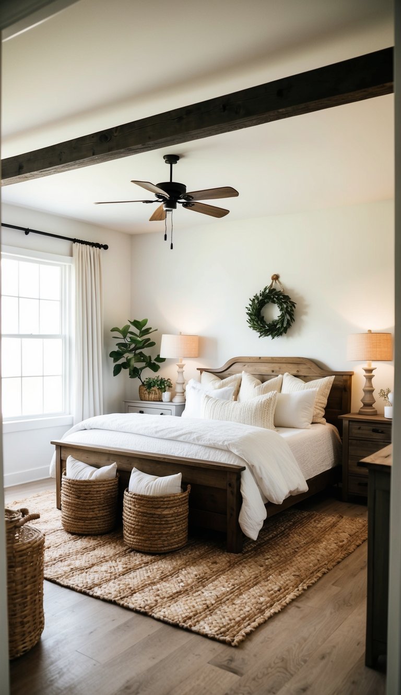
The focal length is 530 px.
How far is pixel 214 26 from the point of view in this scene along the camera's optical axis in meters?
2.39

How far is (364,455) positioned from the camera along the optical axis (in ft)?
15.1

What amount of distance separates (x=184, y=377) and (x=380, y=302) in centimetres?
246

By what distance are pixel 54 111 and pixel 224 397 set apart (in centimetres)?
285

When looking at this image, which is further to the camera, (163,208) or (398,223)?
(163,208)

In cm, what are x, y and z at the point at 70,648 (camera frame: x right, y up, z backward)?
(-57, -132, -234)

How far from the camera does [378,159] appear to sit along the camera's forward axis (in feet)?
13.1

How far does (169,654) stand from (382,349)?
328 cm

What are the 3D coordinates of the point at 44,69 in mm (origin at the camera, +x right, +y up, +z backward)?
(-803, 1434, -2746)

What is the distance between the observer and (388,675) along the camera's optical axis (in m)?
1.67

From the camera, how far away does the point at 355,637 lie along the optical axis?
2.45m

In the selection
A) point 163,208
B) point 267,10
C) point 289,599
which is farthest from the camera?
point 163,208

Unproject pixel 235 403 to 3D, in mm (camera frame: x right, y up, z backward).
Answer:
(301, -489, -4625)

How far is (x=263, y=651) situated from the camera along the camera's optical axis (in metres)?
2.32

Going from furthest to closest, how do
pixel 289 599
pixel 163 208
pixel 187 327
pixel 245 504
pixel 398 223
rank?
1. pixel 187 327
2. pixel 163 208
3. pixel 245 504
4. pixel 289 599
5. pixel 398 223

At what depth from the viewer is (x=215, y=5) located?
224 centimetres

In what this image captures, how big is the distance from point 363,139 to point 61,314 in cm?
367

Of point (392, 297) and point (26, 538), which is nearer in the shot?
point (26, 538)

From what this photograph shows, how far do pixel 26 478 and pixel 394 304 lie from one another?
468cm

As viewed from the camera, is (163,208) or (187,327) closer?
(163,208)

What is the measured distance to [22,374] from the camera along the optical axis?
5551 mm

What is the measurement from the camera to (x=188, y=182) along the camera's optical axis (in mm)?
4648

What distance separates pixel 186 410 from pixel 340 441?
59.1 inches
